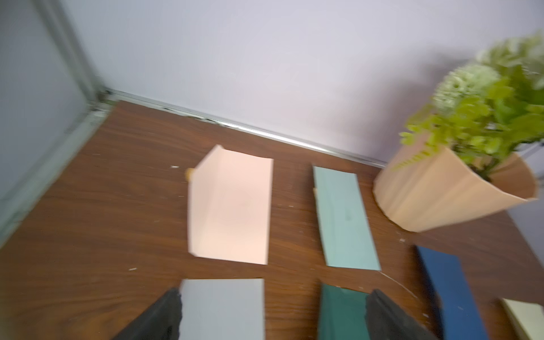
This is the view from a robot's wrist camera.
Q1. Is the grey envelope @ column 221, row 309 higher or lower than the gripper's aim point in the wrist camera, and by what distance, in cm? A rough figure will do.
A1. 18 cm down

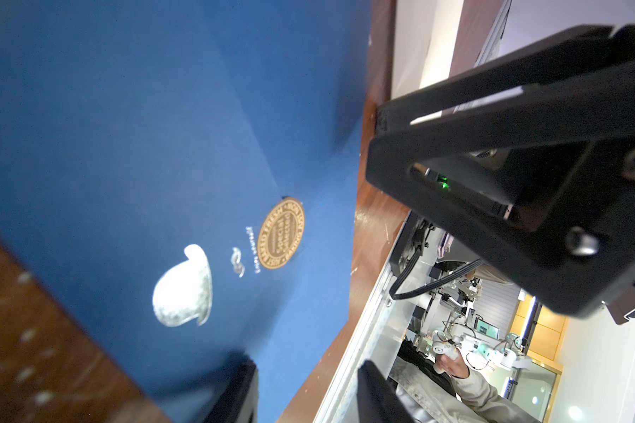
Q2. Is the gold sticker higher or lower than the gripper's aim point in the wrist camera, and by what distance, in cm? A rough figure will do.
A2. 5 cm up

